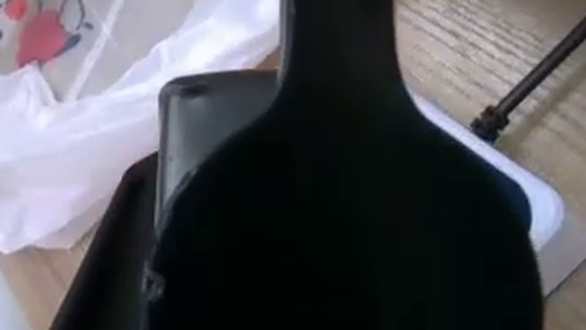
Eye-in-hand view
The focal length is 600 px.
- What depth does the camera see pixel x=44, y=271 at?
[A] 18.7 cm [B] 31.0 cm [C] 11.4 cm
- [B]
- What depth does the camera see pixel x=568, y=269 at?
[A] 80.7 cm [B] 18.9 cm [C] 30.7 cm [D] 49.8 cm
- [B]
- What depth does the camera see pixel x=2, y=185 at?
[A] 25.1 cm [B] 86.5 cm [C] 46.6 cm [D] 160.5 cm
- [A]
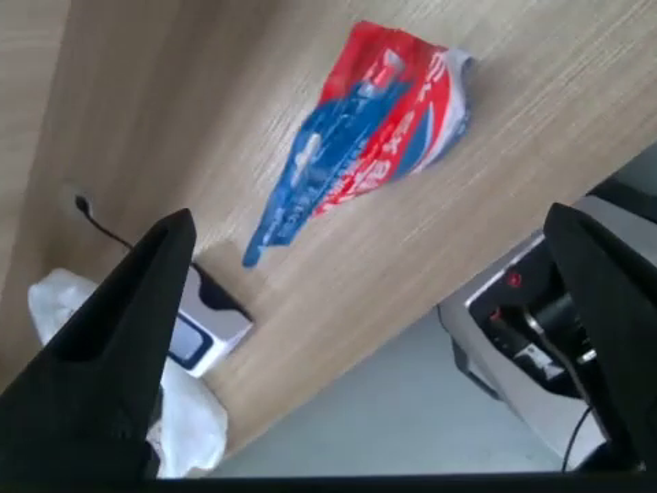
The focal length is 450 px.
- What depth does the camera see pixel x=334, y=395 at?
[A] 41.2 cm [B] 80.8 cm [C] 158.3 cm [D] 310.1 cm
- [C]
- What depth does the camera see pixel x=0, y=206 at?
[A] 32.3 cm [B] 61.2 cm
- [B]
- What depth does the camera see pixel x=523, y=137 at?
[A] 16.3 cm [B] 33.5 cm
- [B]
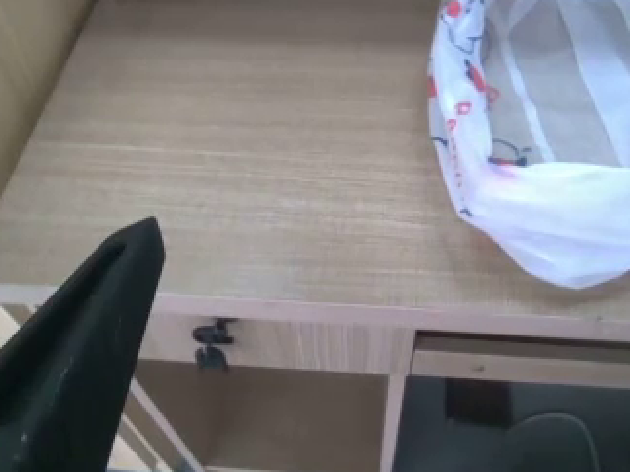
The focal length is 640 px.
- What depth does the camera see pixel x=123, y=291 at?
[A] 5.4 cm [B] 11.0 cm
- [B]
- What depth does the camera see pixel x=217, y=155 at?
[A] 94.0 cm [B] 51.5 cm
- [B]
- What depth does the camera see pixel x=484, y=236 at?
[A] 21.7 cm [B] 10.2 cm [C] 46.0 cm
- [C]
